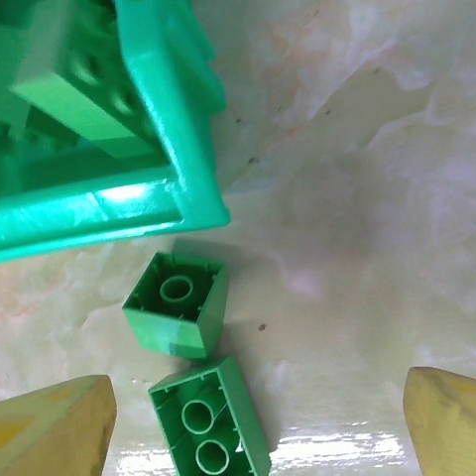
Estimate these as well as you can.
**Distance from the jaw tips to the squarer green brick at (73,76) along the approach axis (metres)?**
0.052

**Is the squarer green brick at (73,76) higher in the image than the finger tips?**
yes

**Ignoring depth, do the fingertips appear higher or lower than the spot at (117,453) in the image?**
higher

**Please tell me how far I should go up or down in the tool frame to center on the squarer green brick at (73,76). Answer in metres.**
0.068 up

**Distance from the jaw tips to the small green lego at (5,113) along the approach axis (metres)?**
0.094

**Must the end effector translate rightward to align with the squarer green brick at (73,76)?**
no

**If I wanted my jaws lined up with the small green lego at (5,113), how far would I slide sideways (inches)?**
4.0 left

